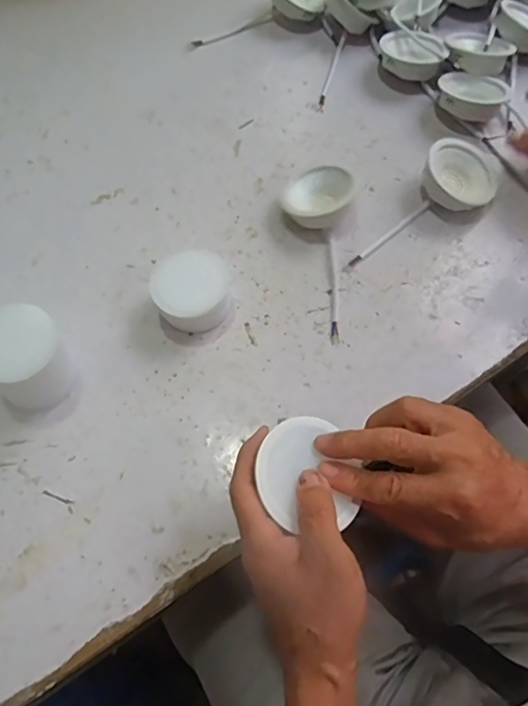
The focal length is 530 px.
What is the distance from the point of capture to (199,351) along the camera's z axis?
0.45m

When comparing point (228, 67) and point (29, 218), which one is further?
point (228, 67)

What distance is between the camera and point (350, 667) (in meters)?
0.29

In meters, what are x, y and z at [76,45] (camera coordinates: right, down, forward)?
(-0.213, -0.349, 0.598)

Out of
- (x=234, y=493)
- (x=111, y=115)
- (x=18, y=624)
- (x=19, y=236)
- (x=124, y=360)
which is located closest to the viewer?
(x=234, y=493)

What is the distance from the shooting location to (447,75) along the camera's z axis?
21.46 inches

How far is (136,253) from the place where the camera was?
1.608ft

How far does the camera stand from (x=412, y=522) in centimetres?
33.1

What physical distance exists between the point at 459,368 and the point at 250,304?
0.18 meters

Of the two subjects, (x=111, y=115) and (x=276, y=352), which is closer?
(x=276, y=352)

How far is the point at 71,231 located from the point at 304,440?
31.4cm

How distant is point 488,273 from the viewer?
477 millimetres

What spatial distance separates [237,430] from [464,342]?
20.4 cm

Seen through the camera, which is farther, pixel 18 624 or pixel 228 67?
pixel 228 67

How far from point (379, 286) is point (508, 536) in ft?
0.75

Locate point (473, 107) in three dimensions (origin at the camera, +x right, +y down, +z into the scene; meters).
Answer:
(0.205, -0.240, 0.519)

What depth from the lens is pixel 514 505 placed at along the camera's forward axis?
324mm

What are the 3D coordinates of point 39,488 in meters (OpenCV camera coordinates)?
(-0.171, 0.103, 0.410)

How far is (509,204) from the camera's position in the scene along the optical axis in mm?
501

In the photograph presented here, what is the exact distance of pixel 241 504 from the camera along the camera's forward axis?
1.047ft

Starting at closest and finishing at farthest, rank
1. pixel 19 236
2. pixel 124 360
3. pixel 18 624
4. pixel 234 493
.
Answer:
pixel 234 493
pixel 18 624
pixel 124 360
pixel 19 236

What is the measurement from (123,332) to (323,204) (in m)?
0.21

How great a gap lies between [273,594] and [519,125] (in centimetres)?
51.1
